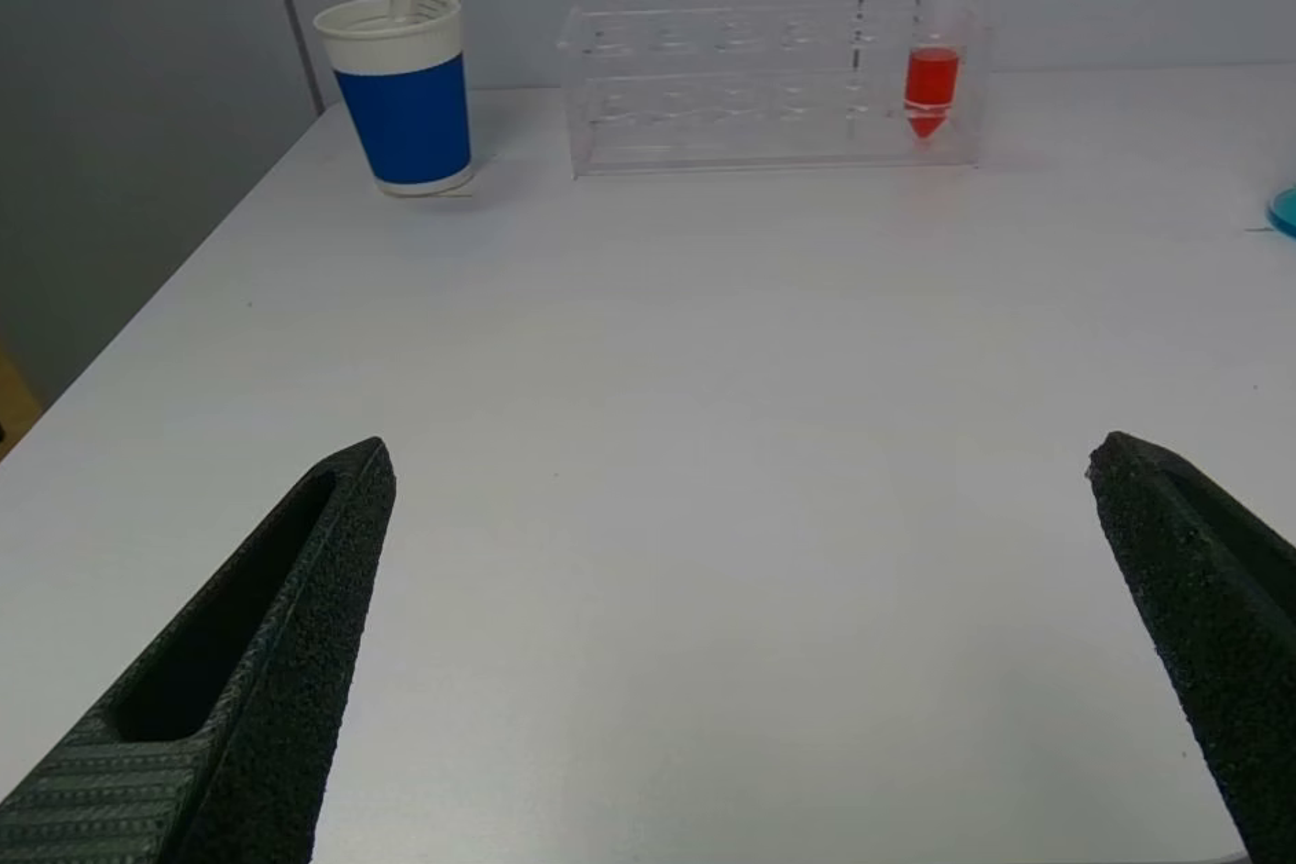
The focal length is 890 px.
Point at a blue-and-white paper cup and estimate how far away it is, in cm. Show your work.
Location: (395, 57)
Edge pixels: (346, 100), (465, 92)
Apparent size = √((465 − 346)² + (100 − 92)²) = 119 px
Real size ≈ 6.5 cm
Depth = focal length × real size ÷ apparent size = 890 × 6.5 ÷ 119 = 48.6 cm
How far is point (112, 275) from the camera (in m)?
0.903
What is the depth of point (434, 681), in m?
0.256
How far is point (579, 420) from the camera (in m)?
0.345
